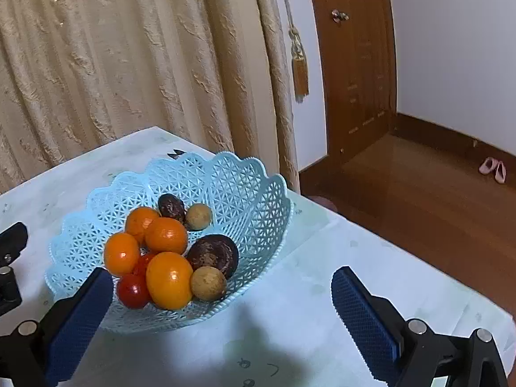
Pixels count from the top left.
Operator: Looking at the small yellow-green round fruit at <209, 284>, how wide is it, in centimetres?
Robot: 2.4cm
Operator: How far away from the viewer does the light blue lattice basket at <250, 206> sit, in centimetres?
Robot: 25.5cm
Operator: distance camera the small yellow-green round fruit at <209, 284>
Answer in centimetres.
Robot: 17.6cm
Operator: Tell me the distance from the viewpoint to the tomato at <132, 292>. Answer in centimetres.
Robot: 19.0cm
